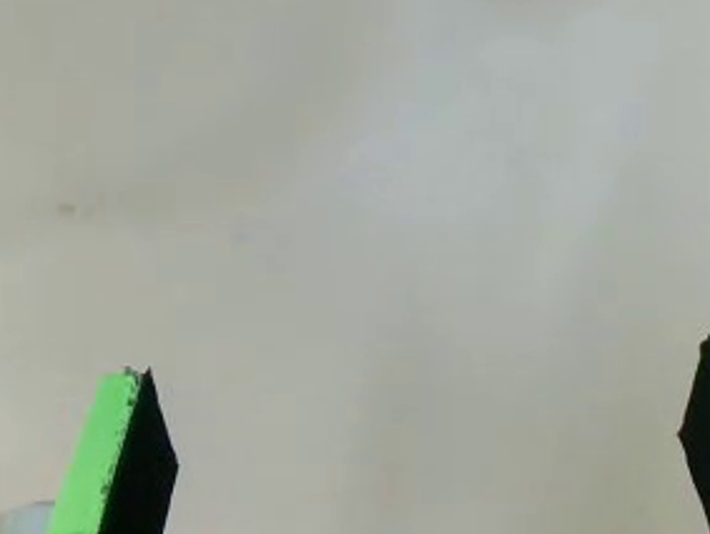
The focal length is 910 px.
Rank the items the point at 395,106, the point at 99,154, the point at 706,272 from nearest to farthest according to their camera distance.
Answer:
the point at 706,272 < the point at 395,106 < the point at 99,154

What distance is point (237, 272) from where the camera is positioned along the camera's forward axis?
0.409 meters

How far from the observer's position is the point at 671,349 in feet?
1.198

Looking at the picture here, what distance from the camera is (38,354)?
1.430 ft

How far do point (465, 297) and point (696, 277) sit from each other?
0.098m

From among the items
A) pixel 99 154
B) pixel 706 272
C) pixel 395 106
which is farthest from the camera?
pixel 99 154

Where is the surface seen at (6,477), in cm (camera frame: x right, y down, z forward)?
(-18.1, 11.3, 44.5)

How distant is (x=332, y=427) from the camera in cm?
40.1

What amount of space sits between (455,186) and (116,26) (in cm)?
18.2

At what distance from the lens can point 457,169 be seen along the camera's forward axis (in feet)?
1.258

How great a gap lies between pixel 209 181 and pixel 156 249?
4.1 cm

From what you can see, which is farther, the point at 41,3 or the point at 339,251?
the point at 41,3

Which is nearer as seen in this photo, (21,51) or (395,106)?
(395,106)

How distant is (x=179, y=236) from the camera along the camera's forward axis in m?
0.415

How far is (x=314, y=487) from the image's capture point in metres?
0.404

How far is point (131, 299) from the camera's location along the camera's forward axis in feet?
1.386

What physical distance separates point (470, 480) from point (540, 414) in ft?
0.138

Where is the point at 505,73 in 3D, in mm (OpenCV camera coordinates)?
(64, -81, 377)

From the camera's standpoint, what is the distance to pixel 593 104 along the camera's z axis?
0.369 metres

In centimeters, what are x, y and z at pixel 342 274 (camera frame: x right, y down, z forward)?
(-0.6, 0.3, 39.7)

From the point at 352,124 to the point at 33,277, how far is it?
0.584 ft

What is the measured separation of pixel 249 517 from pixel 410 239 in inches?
5.89

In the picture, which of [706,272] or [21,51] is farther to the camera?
[21,51]
